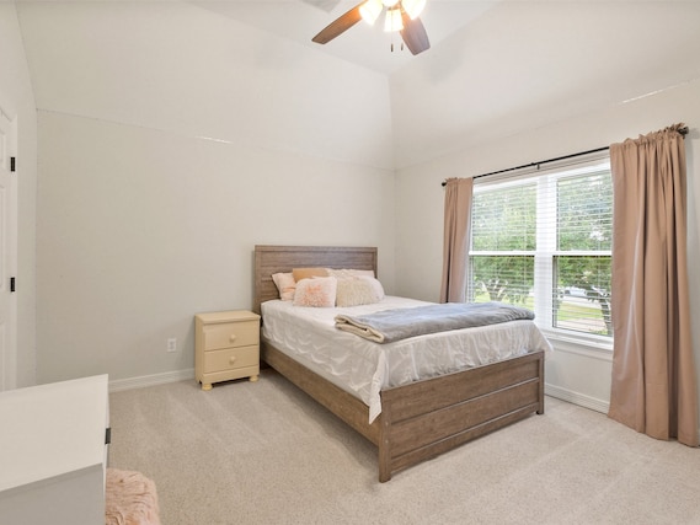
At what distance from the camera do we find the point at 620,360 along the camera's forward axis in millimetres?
2615

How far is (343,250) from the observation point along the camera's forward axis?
13.7 feet

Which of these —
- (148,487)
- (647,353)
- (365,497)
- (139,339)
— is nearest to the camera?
(148,487)

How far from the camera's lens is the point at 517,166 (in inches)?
130

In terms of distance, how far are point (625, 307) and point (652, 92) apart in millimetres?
1551

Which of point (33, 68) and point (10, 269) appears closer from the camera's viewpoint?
point (10, 269)

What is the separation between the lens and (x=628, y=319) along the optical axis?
259 cm

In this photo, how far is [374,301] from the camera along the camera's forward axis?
3.44 m

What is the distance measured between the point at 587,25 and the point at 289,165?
2754 millimetres

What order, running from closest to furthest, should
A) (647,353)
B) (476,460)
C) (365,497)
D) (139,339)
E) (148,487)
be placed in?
(148,487) < (365,497) < (476,460) < (647,353) < (139,339)

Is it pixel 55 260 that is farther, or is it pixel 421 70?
pixel 421 70

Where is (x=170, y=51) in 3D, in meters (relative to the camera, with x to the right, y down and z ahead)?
(-1.45, -1.70, 2.64)

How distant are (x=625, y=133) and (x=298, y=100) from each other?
2.77m

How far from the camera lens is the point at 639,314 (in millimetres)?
2475

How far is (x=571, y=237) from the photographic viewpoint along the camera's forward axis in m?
3.04

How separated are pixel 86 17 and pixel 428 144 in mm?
3286

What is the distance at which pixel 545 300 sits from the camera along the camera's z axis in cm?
320

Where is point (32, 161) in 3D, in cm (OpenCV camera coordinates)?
(-243, -77, 244)

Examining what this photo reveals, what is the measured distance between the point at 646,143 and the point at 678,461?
206cm

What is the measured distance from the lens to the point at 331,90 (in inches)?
135

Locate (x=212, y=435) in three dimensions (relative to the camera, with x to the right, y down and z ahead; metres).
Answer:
(-0.93, 1.16, 2.21)

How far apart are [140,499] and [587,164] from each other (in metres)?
3.49
